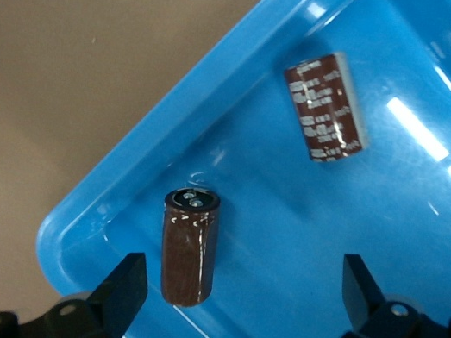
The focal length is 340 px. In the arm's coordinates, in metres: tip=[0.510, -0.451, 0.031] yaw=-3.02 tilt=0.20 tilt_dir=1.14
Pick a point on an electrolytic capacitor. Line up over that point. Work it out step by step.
Electrolytic capacitor: at (191, 220)
Where the gripper would land: (254, 234)
Error right in the picture ~ -0.028 m
Error up in the picture ~ 0.023 m
Picture right, in the arm's axes = (cos(yaw), sin(yaw)) = (cos(-3.02), sin(-3.02)) = (-0.993, -0.121)
Picture up, in the arm's axes = (-sin(yaw), cos(yaw)) = (0.121, -0.993)
Move = error right * picture right + error up * picture up = -0.028 * (-0.993, -0.121) + 0.023 * (0.121, -0.993) = (0.031, -0.019) m
New position = tip + move = (0.510, -0.451) + (0.031, -0.019) = (0.541, -0.470) m
Distance to move = sqrt(0.031**2 + (-0.019)**2) = 0.036 m
Lined up before the move (within 0.02 m)? 0.036 >= 0.02, so no
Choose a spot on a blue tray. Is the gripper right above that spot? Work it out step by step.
Blue tray: at (436, 204)
Where the gripper would land: (254, 234)
Error right in the picture ~ 0.101 m
Error up in the picture ~ 0.022 m
Picture right, in the arm's axes = (cos(yaw), sin(yaw)) = (cos(-3.02), sin(-3.02)) = (-0.993, -0.121)
Picture up, in the arm's axes = (-sin(yaw), cos(yaw)) = (0.121, -0.993)
Move = error right * picture right + error up * picture up = 0.101 * (-0.993, -0.121) + 0.022 * (0.121, -0.993) = (-0.098, -0.034) m
New position = tip + move = (0.510, -0.451) + (-0.098, -0.034) = (0.412, -0.485) m
Distance to move = sqrt((-0.098)**2 + (-0.034)**2) = 0.104 m
Lined up (within 0.02 m)? 0.104 >= 0.02, so no
